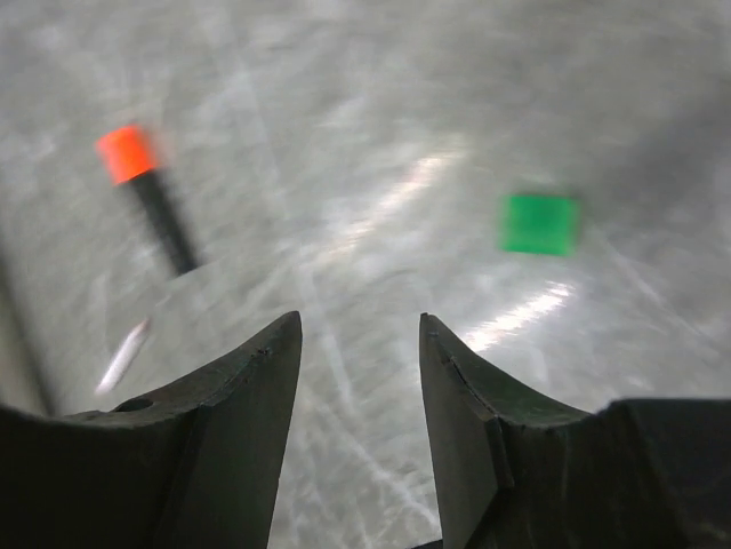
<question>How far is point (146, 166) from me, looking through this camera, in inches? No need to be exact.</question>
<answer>12 inches</answer>
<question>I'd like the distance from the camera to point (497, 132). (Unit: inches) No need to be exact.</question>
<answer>8 inches</answer>
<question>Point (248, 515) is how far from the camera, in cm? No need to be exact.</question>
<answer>9 centimeters</answer>
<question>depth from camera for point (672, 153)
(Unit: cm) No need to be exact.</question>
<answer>18 centimeters</answer>
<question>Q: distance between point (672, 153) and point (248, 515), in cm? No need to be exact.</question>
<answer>20 centimeters</answer>
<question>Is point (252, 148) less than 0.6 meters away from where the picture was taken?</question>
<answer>Yes</answer>
